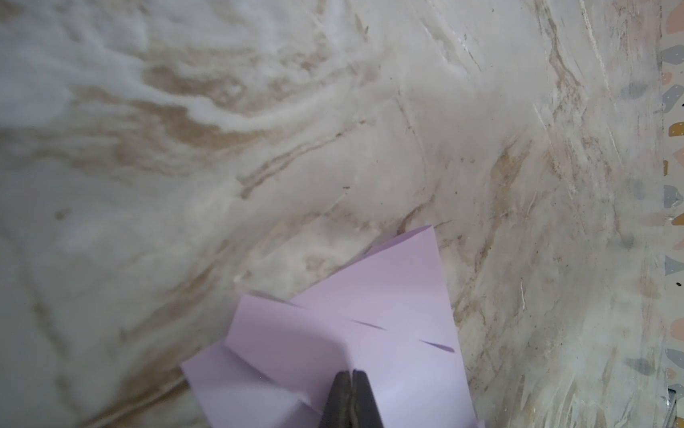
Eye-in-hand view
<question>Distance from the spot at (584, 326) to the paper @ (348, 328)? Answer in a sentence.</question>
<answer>In the real scene, the paper @ (348, 328) and the spot at (584, 326) are separated by 249 mm, point to point.</answer>
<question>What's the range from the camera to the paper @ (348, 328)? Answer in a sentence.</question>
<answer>In this image, the depth of the paper @ (348, 328) is roughly 95 mm.</answer>
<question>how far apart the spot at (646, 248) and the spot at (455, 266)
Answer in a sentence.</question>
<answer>The 3D distance between the spot at (646, 248) and the spot at (455, 266) comes to 425 mm.</answer>
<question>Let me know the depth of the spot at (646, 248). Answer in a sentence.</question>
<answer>The z-distance from the camera to the spot at (646, 248) is 351 mm.</answer>
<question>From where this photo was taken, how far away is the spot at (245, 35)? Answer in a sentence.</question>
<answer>Looking through the camera, the spot at (245, 35) is about 84 mm away.</answer>
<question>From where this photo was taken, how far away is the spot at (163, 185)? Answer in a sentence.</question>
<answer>The z-distance from the camera to the spot at (163, 185) is 71 mm.</answer>
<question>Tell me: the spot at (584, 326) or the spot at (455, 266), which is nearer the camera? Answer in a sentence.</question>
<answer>Looking at the spot at (584, 326) and the spot at (455, 266), the camera sits closer to the spot at (455, 266).</answer>
